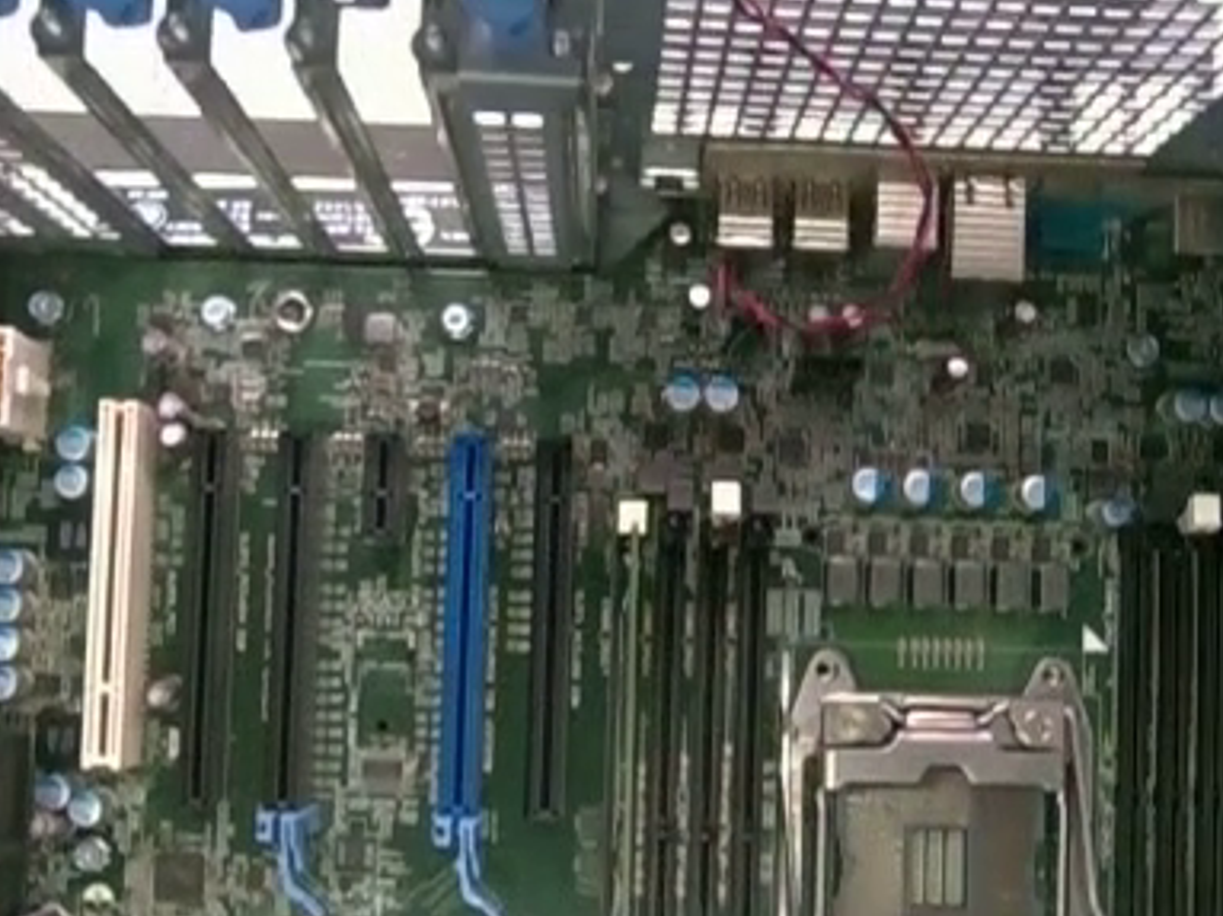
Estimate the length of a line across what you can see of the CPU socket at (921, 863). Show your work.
Physical span ≈ 7.5 cm
Endpoints: (790, 863), (1093, 863)
Apparent span = 1093 - 790 = 303 px
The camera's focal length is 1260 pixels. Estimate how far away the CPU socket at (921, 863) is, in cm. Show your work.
Distance = focal length * physical span / apparent span = 1260 * 7.5 / 303 = 31.2 cm
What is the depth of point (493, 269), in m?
0.31
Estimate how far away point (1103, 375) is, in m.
0.32
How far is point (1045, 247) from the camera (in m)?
0.31
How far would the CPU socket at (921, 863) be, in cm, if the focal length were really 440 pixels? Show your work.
Distance = focal length * physical span / apparent span = 440 * 7.5 / 303 = 10.9 cm
